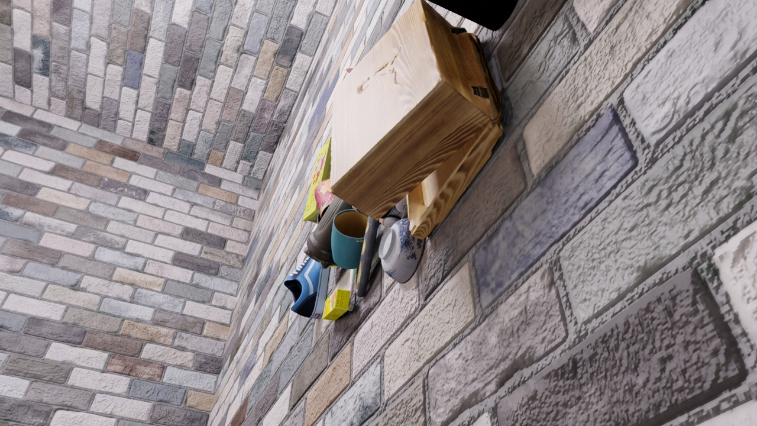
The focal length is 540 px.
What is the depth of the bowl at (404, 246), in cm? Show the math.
Edges: (402, 218), (402, 283)
True span ≈ 10.7 cm
Span in the image = 283 − 218 = 65 px
Distance = focal length × true span / span in the image = 540 × 10.7 / 65 = 88.9 cm
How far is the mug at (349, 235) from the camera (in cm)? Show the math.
Edges: (352, 209), (341, 268)
True span ≈ 12.1 cm
Span in the image = √((352 − 341)² + (268 − 209)²) = 60 px
Distance = focal length × true span / span in the image = 540 × 12.1 / 60 = 108.9 cm
